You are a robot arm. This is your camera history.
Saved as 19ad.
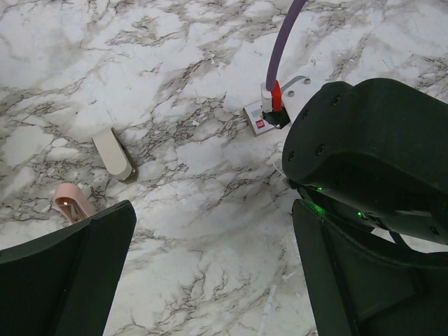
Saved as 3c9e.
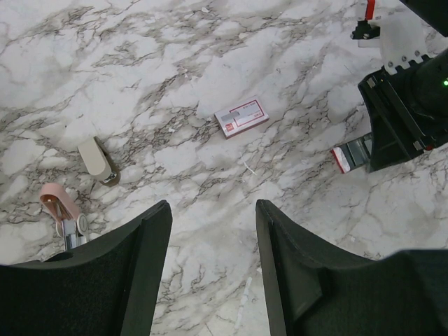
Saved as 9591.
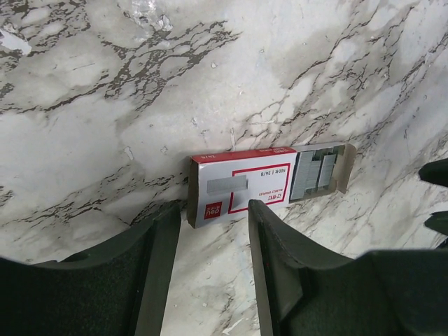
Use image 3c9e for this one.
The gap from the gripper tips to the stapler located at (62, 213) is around 25.6 cm.
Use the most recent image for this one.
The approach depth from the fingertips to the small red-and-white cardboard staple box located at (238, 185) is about 1.0 cm.
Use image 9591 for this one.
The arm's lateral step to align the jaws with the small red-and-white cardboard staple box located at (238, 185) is 1.4 cm to the right.
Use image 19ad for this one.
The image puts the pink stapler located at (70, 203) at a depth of 26.3 cm.
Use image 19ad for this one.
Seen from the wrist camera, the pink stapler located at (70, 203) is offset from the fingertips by 14.3 cm to the left.
